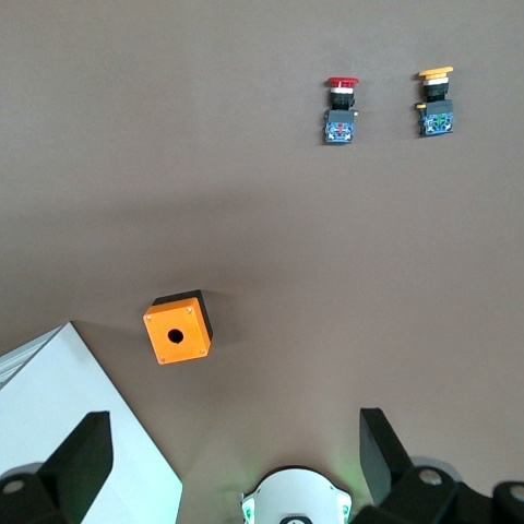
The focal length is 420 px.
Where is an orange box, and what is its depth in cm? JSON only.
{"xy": [177, 321], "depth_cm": 57.3}
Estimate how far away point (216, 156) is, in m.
0.566
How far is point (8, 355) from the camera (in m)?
0.640
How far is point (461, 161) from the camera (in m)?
0.556
